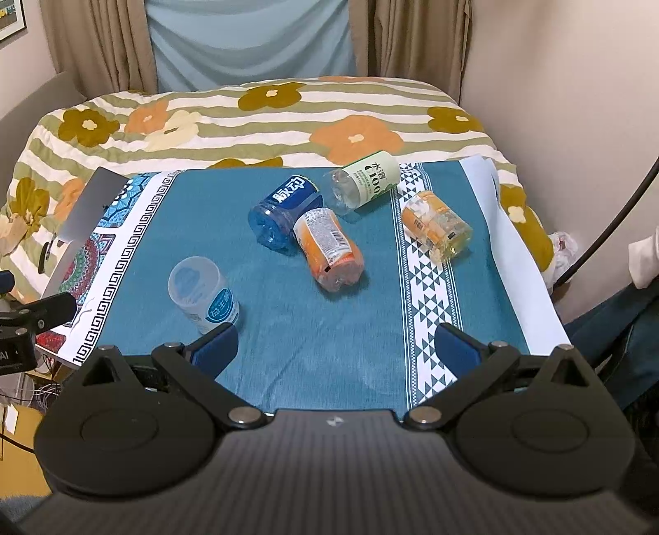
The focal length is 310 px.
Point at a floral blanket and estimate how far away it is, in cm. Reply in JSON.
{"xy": [328, 121], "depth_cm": 95.3}
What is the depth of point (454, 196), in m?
0.453
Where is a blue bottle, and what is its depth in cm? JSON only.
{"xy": [271, 219], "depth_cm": 35.4}
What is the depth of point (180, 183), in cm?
49.9
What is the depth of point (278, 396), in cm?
27.6
